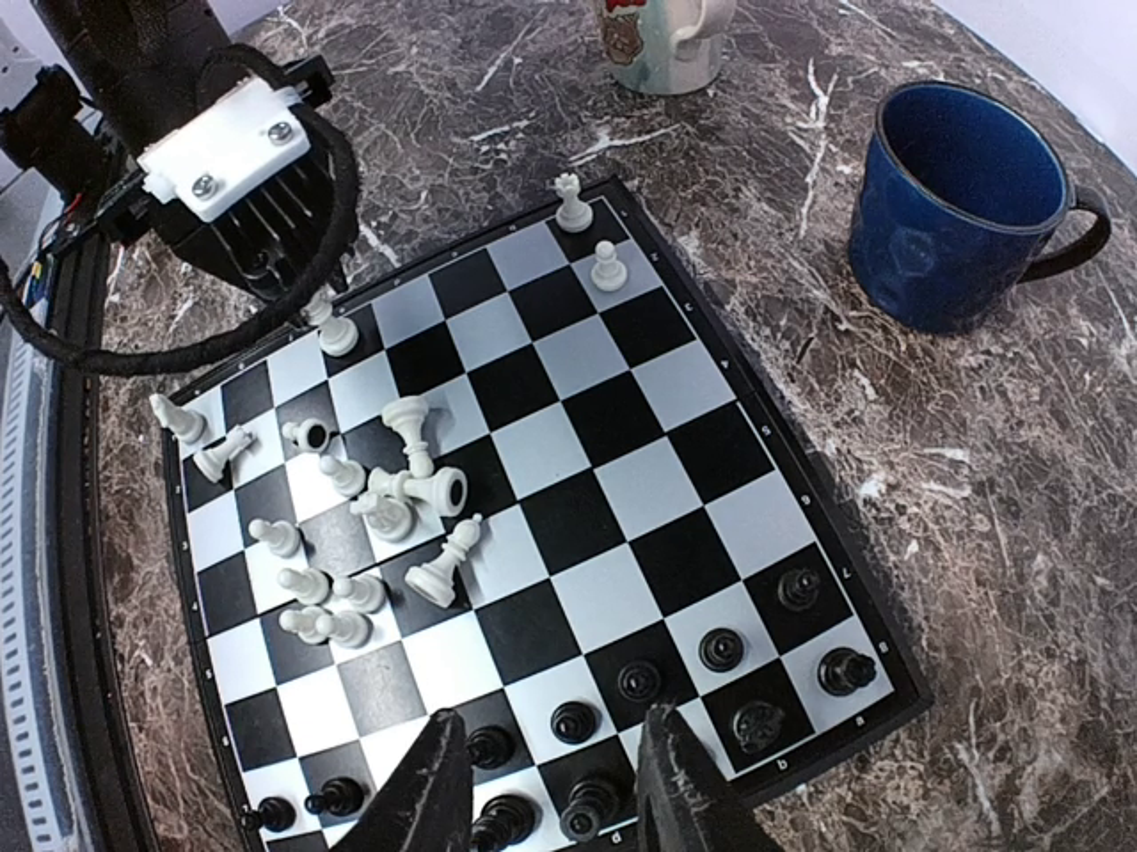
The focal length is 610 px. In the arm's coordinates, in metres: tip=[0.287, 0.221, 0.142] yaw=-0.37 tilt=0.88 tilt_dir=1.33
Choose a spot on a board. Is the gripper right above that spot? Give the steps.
Board: pixel (645, 489)
Where the gripper would land: (608, 709)
Error right in the image ≈ 0.017 m
Error up in the image ≈ 0.082 m
Image right, in the arm's axes = (cos(yaw), sin(yaw)) = (cos(-0.37), sin(-0.37)) = (0.932, -0.362)
Image up, in the arm's axes = (-sin(yaw), cos(yaw)) = (0.362, 0.932)
Move = error right × image right + error up × image up = 0.017 × (0.932, -0.362) + 0.082 × (0.362, 0.932) = (0.046, 0.070) m
Target = tip + move = (0.287, 0.221) + (0.046, 0.070) = (0.333, 0.291) m
Length of the move = √(0.046² + 0.070²) = 0.084 m
Lined up (within 0.02 m)? 0.084 ≥ 0.02, so no
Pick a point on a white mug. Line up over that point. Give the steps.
White mug: pixel (661, 43)
Where the gripper would land: (608, 709)
Error right in the image ≈ 0.050 m
Error up in the image ≈ 0.332 m
Image right, in the arm's axes = (cos(yaw), sin(yaw)) = (cos(-0.37), sin(-0.37)) = (0.932, -0.362)
Image up, in the arm's axes = (-sin(yaw), cos(yaw)) = (0.362, 0.932)
Move = error right × image right + error up × image up = 0.050 × (0.932, -0.362) + 0.332 × (0.362, 0.932) = (0.167, 0.291) m
Target = tip + move = (0.287, 0.221) + (0.167, 0.291) = (0.454, 0.512) m
Length of the move = √(0.167² + 0.291²) = 0.336 m
Lined up before moving (within 0.02 m)? 0.336 ≥ 0.02, so no
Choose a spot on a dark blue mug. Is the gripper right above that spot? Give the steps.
Dark blue mug: pixel (969, 194)
Where the gripper would land: (608, 709)
Error right in the image ≈ 0.189 m
Error up in the image ≈ 0.205 m
Image right, in the arm's axes = (cos(yaw), sin(yaw)) = (cos(-0.37), sin(-0.37)) = (0.932, -0.362)
Image up, in the arm's axes = (-sin(yaw), cos(yaw)) = (0.362, 0.932)
Move = error right × image right + error up × image up = 0.189 × (0.932, -0.362) + 0.205 × (0.362, 0.932) = (0.250, 0.123) m
Target = tip + move = (0.287, 0.221) + (0.250, 0.123) = (0.537, 0.344) m
Length of the move = √(0.250² + 0.123²) = 0.279 m
Lined up (within 0.02 m)? 0.279 ≥ 0.02, so no
